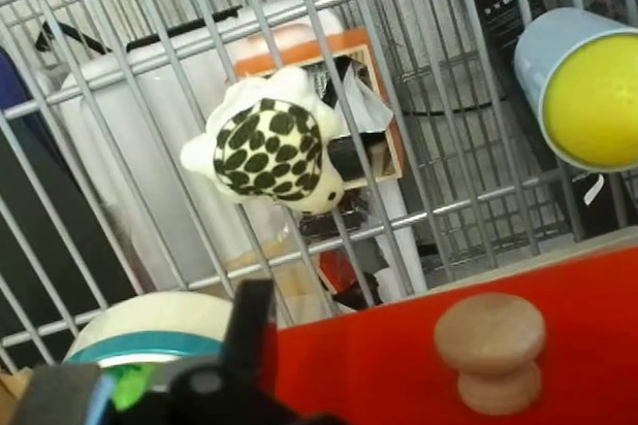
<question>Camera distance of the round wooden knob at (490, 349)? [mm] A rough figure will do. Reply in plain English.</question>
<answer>That's 162 millimeters.</answer>
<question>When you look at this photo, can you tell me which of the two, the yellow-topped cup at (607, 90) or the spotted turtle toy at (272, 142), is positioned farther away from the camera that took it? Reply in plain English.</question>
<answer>I think the spotted turtle toy.</answer>
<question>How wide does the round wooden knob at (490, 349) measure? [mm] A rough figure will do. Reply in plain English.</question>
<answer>Looks like 22 millimeters.</answer>
